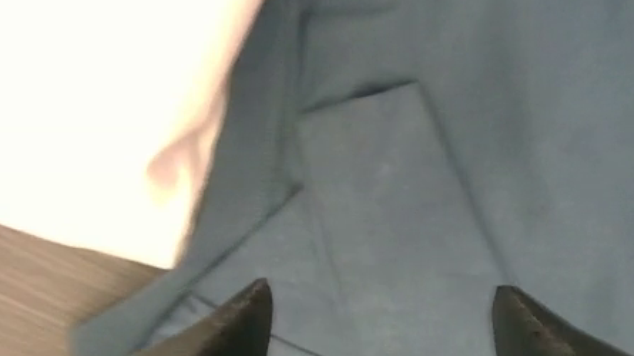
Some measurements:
Prompt: Say how far the tool tip is from the blue-grey cloth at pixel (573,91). (in millimeters)
Response: ~155 mm

